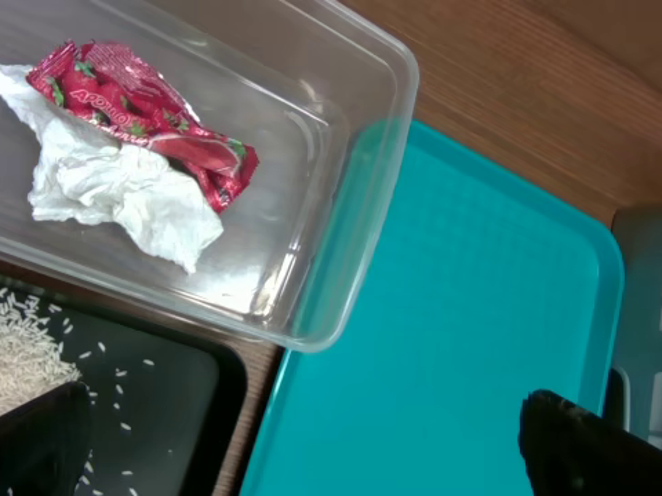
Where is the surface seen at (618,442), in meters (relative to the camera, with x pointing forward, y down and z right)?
(0.071, 0.030, 0.045)

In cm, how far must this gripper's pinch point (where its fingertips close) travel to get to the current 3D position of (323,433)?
24.9

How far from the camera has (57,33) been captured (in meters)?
0.282

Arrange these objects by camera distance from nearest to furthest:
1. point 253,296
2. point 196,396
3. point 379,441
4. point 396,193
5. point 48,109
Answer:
1. point 48,109
2. point 196,396
3. point 253,296
4. point 379,441
5. point 396,193

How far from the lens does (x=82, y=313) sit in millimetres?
268

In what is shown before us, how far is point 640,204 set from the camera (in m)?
0.499

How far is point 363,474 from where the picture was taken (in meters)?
0.331

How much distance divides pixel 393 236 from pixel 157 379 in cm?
20.5

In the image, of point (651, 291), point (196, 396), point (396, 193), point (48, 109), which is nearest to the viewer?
point (48, 109)

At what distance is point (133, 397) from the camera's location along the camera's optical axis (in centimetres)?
27.5

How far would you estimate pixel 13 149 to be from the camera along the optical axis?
0.868 ft

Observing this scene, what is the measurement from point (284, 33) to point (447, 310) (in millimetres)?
246

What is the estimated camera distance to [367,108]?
12.12 inches

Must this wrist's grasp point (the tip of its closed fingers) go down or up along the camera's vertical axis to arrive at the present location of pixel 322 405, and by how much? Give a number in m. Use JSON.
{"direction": "down", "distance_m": 0.081}

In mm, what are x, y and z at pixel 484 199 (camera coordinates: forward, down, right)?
(407, -44, 137)

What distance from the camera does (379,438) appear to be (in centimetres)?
34.0

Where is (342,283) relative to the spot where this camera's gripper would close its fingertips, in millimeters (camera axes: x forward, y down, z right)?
(144, -15, 12)

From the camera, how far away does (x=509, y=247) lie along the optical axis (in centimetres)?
41.3

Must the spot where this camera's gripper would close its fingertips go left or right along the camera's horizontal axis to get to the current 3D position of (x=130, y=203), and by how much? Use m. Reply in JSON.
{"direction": "left", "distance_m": 0.114}

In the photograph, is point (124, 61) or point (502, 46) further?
point (502, 46)

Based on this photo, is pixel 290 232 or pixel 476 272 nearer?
pixel 290 232

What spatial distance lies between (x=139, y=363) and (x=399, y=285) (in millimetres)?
200

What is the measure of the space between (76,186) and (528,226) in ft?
1.224

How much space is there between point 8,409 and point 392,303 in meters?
0.263

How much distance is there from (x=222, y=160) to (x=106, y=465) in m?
0.201

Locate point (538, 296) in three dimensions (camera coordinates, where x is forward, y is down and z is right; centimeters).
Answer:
(41.9, 4.5, 19.0)

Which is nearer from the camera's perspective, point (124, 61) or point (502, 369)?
point (124, 61)
